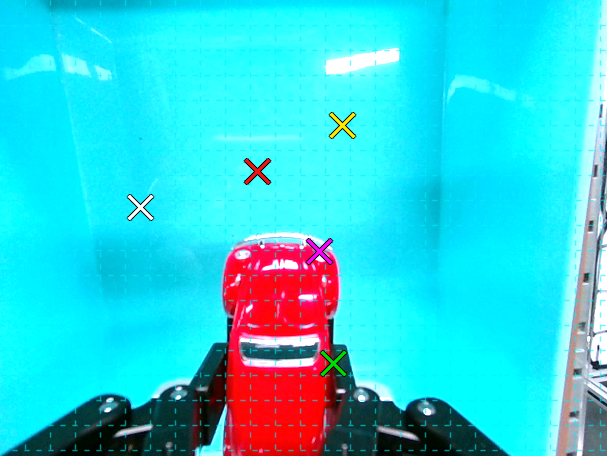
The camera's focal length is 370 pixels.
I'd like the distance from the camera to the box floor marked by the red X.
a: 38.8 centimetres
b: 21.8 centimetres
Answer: b
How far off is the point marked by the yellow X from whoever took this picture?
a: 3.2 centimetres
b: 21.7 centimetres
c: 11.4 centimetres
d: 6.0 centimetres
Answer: b
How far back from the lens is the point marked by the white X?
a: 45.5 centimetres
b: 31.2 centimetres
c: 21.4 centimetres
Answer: c
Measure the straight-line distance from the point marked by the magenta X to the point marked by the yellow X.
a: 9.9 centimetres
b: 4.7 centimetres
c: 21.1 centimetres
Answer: a
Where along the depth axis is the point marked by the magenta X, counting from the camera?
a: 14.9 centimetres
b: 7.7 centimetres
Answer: a
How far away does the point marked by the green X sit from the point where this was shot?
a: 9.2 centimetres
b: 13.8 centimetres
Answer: b
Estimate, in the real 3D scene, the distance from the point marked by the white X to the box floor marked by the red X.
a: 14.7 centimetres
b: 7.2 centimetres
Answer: b
